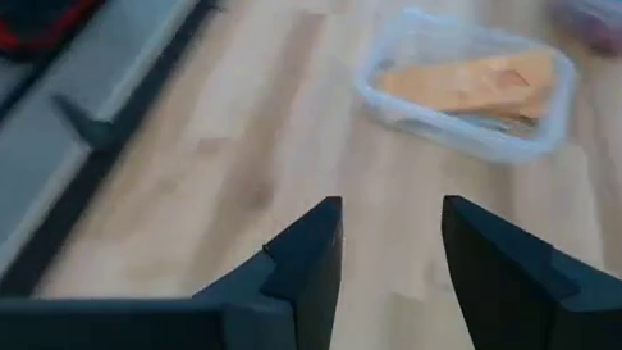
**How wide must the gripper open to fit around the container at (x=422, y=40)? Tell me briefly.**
The container at (x=422, y=40): about 0.200 meters.

